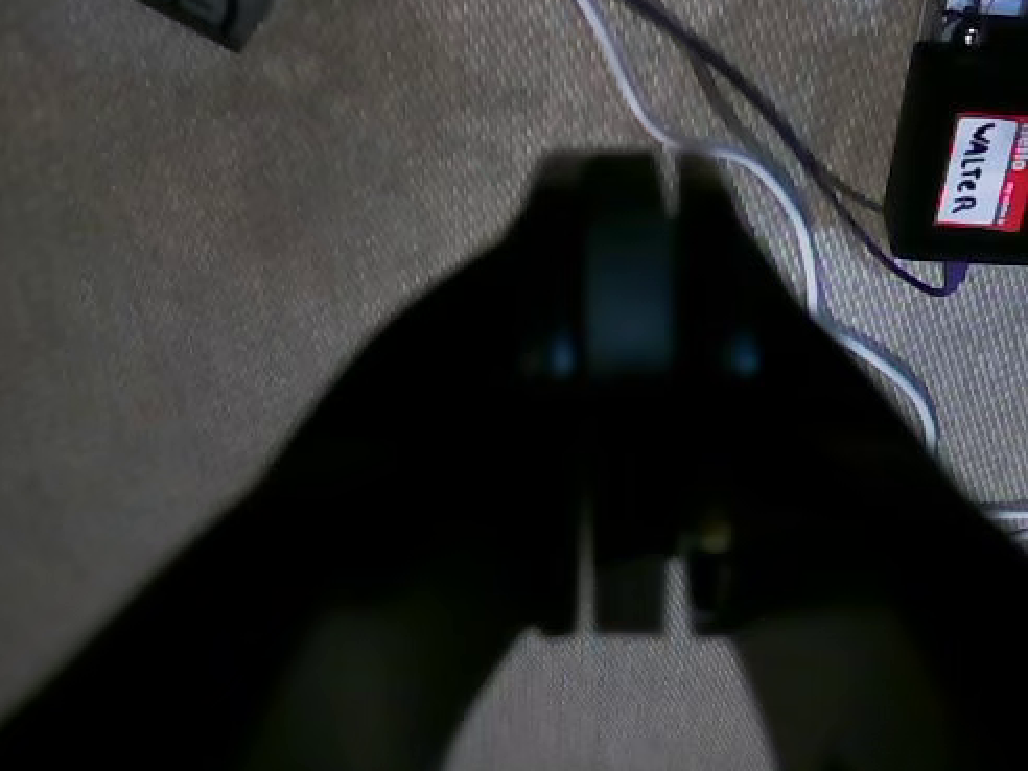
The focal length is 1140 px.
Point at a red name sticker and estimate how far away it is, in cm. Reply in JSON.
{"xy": [993, 176], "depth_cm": 72.0}
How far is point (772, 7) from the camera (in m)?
0.715
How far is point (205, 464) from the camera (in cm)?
97.1
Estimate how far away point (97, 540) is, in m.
1.037
